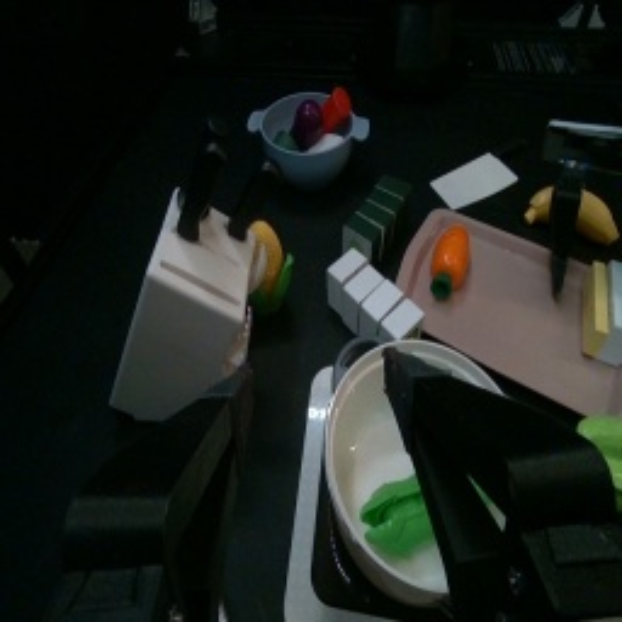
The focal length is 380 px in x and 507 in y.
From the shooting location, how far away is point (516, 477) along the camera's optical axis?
0.236ft

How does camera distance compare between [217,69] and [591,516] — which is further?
[217,69]

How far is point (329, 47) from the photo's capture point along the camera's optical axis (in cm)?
82.9

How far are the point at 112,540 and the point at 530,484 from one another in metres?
0.078

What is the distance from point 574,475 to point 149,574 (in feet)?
0.264

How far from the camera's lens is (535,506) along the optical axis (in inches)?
2.79

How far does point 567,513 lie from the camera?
71mm

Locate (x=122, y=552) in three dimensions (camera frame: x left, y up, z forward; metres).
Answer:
(0.034, -0.032, 0.068)

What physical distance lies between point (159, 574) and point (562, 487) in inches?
2.99

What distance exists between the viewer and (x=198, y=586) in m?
0.097

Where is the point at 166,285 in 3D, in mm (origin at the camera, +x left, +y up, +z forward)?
(118, 17, 308)

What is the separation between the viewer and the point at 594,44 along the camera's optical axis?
75.6cm

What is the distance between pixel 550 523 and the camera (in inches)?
2.81

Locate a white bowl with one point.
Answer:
(375, 438)

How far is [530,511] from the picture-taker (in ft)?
0.233

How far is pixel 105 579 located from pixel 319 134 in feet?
1.860
